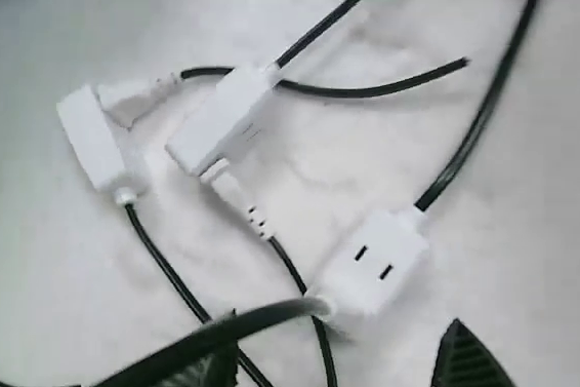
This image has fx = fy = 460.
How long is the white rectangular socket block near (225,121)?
The longest visible dimension of the white rectangular socket block near (225,121) is 56mm.
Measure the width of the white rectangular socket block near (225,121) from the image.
To fit around the white rectangular socket block near (225,121), the fingers should spread 25mm.
